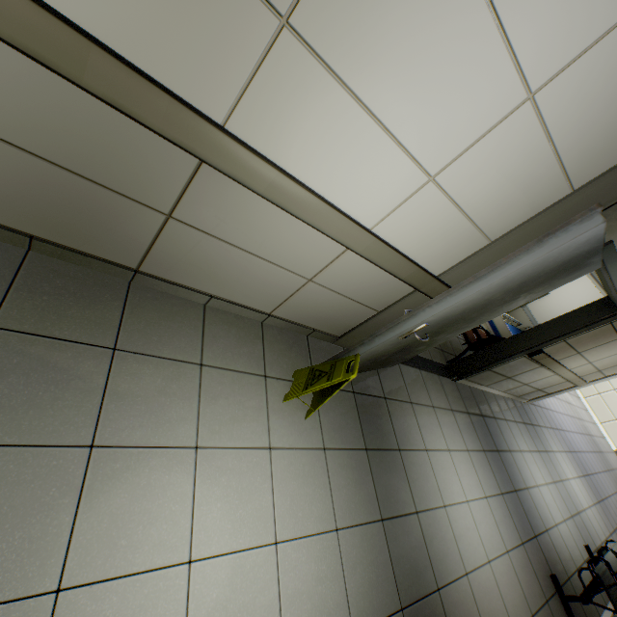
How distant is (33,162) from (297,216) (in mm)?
1179

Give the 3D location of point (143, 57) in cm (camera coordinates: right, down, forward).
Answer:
(-58, -88, 108)

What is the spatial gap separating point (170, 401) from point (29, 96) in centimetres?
146

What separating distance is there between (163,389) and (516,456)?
17.7ft

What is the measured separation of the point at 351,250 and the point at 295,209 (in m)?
0.49

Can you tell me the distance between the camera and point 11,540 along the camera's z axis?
113 cm

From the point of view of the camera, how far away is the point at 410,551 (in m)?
2.38

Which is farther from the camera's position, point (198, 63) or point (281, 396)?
point (281, 396)

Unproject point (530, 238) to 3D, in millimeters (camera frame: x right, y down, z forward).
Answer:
(1545, -486, 2145)

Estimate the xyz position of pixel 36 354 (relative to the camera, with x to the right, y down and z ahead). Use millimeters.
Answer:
(-1285, 216, 1455)

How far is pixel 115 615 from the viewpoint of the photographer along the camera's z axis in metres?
1.21

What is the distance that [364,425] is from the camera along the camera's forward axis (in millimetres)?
2775

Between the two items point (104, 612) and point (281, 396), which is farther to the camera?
point (281, 396)

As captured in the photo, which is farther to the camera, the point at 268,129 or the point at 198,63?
the point at 268,129

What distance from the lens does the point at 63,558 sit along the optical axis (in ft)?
3.91

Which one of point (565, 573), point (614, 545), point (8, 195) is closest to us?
point (8, 195)

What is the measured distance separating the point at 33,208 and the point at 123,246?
15.9 inches

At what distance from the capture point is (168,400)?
5.74 ft

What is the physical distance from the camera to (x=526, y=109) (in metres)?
1.42

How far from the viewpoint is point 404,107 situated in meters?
1.34

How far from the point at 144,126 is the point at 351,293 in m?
1.68

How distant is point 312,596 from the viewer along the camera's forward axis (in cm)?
174

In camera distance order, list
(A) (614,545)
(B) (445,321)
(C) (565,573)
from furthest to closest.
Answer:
(A) (614,545), (C) (565,573), (B) (445,321)
